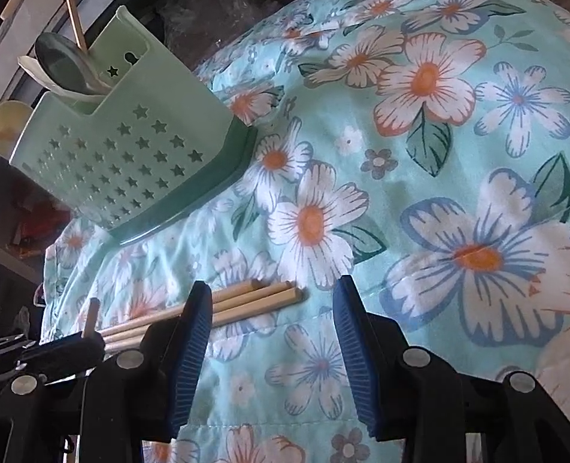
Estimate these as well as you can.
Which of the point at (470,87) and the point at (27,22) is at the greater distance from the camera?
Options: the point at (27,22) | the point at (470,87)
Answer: the point at (27,22)
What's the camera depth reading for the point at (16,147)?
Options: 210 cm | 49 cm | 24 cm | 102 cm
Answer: 24 cm
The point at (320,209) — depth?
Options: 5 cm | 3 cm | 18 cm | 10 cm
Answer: 18 cm
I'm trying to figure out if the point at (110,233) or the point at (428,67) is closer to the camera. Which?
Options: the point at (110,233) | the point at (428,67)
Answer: the point at (428,67)
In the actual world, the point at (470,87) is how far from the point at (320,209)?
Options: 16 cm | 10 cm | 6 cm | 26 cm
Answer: 10 cm
